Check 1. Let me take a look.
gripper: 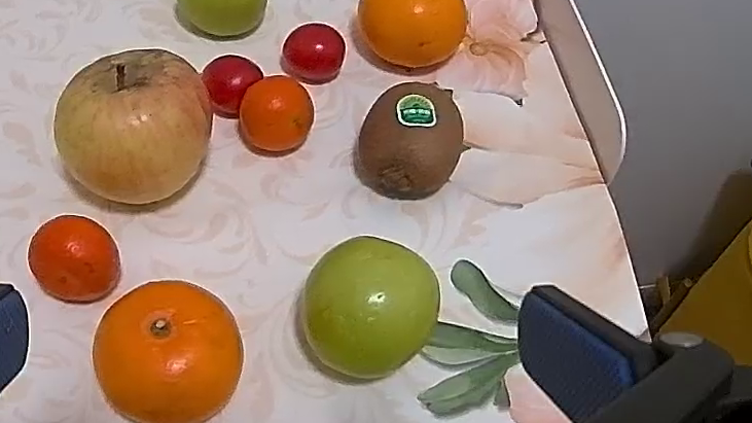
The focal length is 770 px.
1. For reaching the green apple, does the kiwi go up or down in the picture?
Down
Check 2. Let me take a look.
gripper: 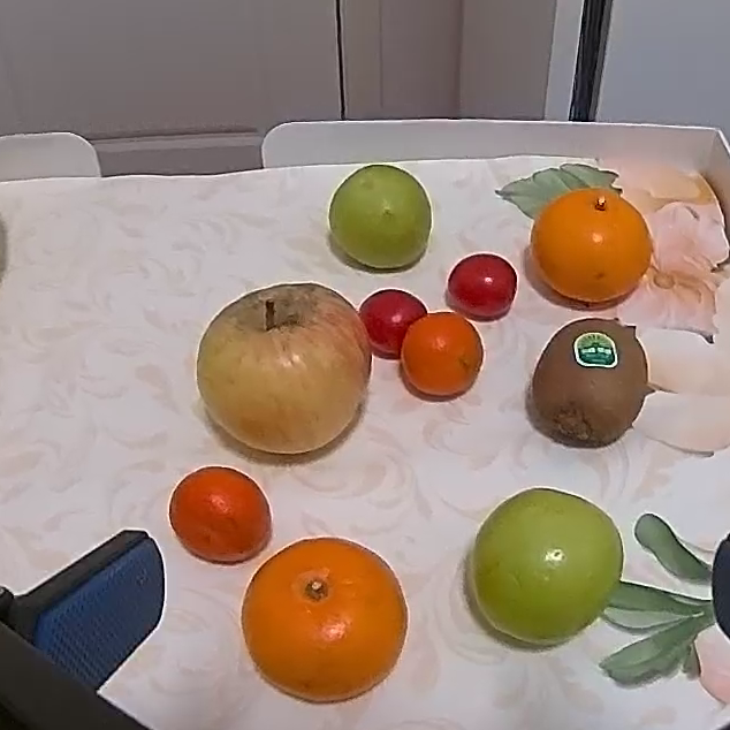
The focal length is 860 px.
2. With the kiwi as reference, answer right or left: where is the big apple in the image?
Left
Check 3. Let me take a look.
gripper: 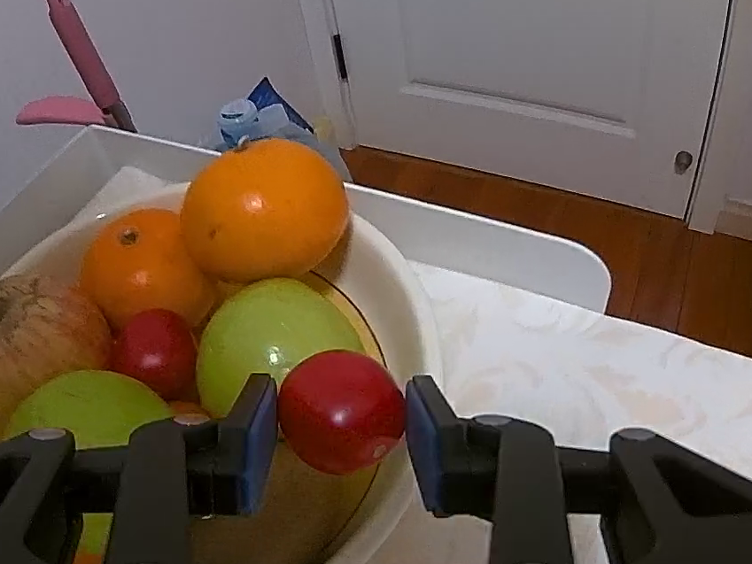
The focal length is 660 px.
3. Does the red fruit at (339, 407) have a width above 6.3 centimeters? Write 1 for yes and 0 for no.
0
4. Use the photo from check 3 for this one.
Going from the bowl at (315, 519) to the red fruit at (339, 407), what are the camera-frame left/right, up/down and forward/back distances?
Right: 0.7 centimeters, up: 4.7 centimeters and back: 4.5 centimeters
